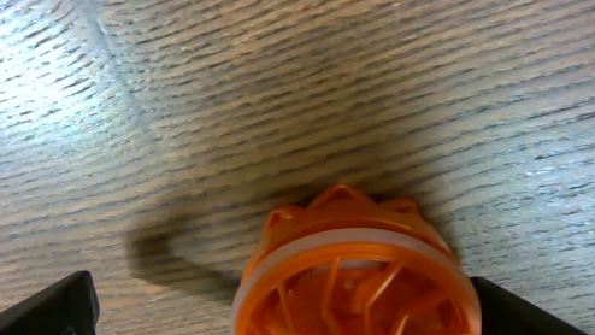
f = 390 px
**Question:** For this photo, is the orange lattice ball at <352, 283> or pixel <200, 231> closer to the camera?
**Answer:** the orange lattice ball at <352, 283>

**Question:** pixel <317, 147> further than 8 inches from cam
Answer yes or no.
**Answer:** no

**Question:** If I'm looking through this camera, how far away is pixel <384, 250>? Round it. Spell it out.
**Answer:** three inches

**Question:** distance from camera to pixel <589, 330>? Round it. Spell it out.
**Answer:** four inches

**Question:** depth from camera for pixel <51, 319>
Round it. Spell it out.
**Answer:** three inches

